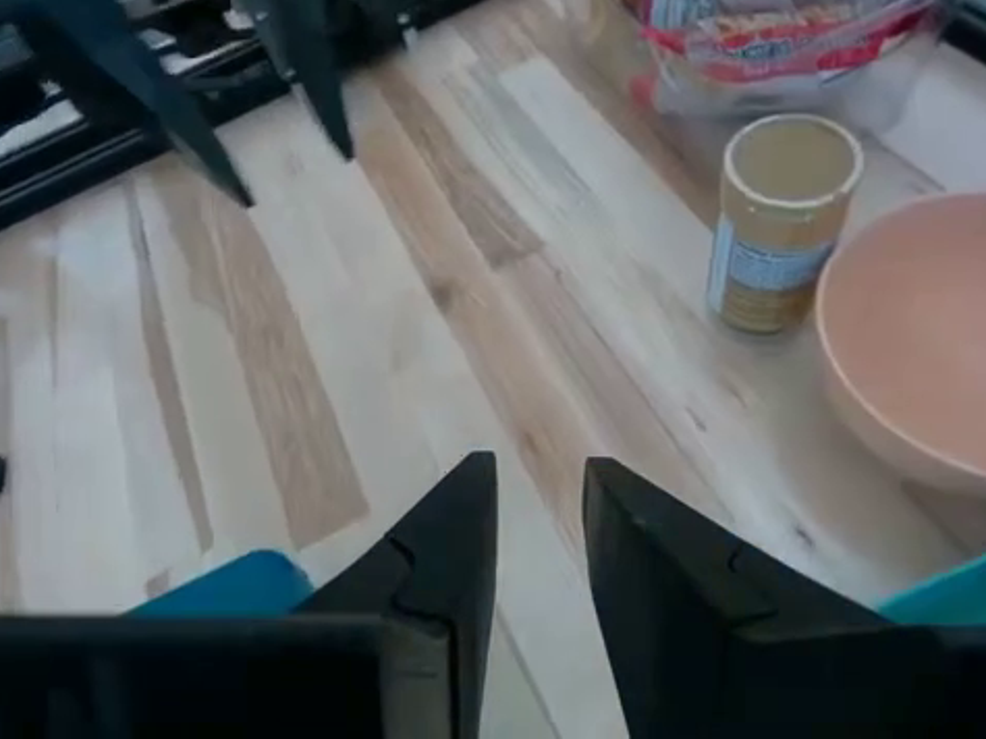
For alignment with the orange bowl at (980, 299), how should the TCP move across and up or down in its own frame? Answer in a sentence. You'd move 0.242 m right and 0.030 m down.
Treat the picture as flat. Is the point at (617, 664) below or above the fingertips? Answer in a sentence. In the picture, the point at (617, 664) is below the fingertips.
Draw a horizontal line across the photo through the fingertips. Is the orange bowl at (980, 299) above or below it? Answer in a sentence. The orange bowl at (980, 299) appears above the fingertips in the photo.
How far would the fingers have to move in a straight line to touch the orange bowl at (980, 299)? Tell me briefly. 0.338 m.
